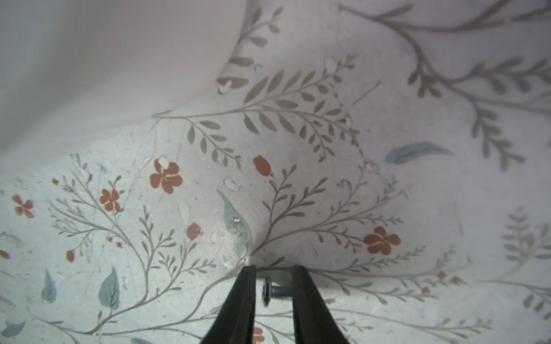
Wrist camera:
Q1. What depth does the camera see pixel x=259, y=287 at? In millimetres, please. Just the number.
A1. 103

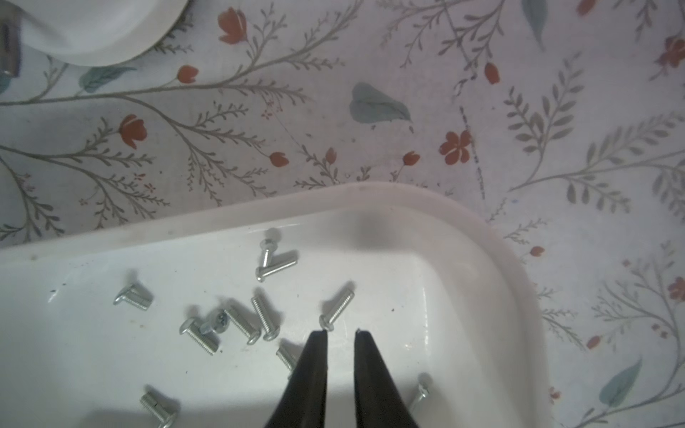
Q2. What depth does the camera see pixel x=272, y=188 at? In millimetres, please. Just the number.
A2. 129

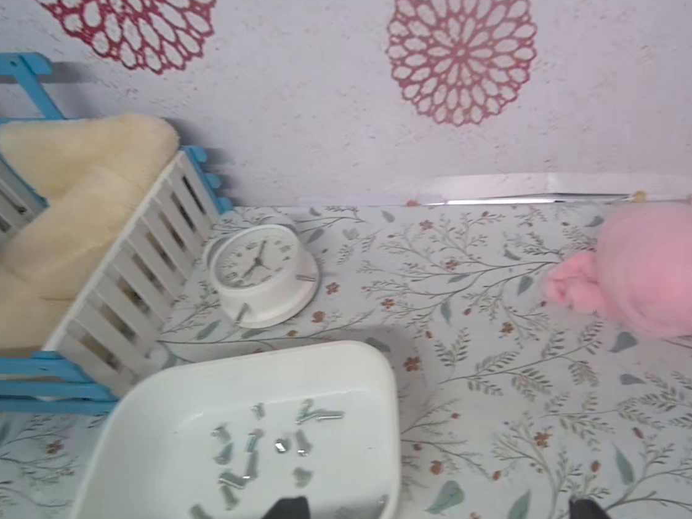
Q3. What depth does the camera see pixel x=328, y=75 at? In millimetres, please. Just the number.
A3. 530

